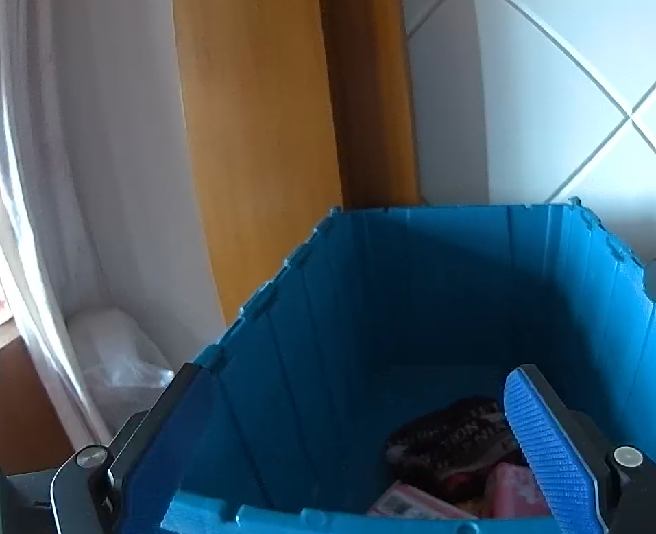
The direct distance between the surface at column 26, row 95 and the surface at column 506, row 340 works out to 1293 millimetres.
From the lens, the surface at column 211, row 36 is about 673 millimetres away.
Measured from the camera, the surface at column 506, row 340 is 704 millimetres away.
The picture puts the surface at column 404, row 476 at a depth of 482 millimetres.
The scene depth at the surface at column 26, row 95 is 859 millimetres.
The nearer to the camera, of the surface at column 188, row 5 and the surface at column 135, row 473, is the surface at column 135, row 473.
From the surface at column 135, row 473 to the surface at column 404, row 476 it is 483 millimetres.
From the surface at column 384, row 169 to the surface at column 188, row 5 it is 494 millimetres.
